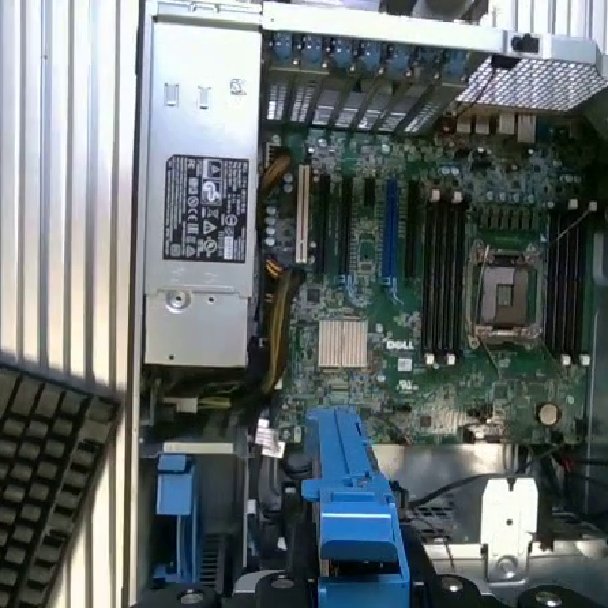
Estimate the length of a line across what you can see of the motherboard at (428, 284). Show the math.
Actual size ≈ 28.8 cm
Opposite edges: (428, 137), (428, 443)
Size in pixels = 443 − 137 = 306 px
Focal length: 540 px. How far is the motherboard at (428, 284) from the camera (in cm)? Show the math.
Distance = focal length × actual size ÷ size in pixels = 540 × 28.8 ÷ 306 = 50.8 cm
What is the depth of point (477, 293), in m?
0.507
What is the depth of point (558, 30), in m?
0.533
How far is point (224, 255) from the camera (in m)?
0.332
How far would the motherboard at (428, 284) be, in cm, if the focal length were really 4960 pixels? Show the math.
Distance = focal length × actual size ÷ size in pixels = 4960 × 28.8 ÷ 306 = 466.8 cm
